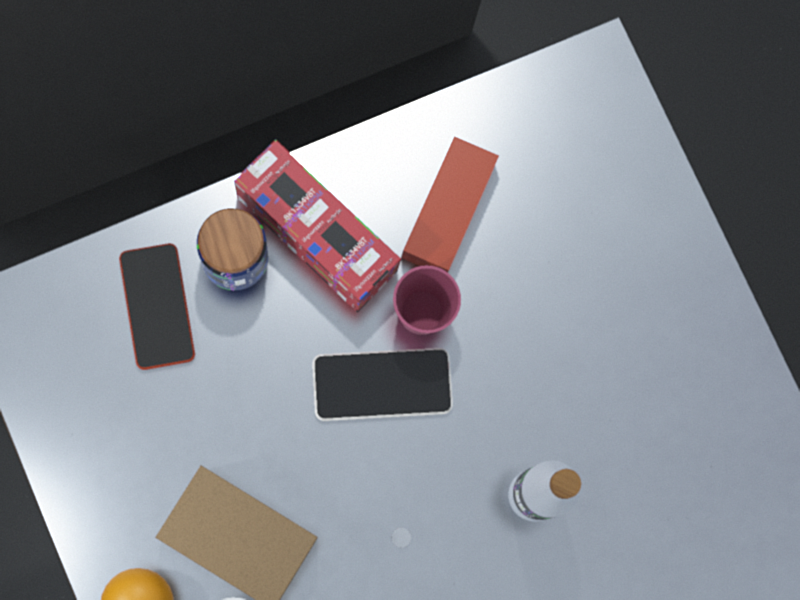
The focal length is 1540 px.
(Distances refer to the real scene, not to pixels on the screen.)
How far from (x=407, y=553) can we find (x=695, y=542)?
0.34 metres

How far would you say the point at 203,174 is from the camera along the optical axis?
8.598 ft

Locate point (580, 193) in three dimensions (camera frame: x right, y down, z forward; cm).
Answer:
(21.7, -12.8, 185.4)

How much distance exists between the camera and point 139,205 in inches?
102.56

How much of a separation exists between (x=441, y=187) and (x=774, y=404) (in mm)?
470

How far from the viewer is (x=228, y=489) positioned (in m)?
1.69

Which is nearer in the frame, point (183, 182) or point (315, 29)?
point (315, 29)

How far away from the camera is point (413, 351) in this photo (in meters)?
1.80

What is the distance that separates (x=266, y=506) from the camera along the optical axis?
1.69 metres

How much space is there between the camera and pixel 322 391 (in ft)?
5.86

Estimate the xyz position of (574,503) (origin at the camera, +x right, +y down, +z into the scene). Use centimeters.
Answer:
(18.6, 21.7, 164.3)

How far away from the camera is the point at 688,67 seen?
8.873 feet

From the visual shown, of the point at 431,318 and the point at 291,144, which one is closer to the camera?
the point at 431,318

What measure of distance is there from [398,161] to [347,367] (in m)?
0.26

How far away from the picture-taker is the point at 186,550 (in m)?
1.68

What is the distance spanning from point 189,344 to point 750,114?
130.5 cm

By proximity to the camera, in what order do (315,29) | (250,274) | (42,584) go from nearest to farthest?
1. (250,274)
2. (315,29)
3. (42,584)
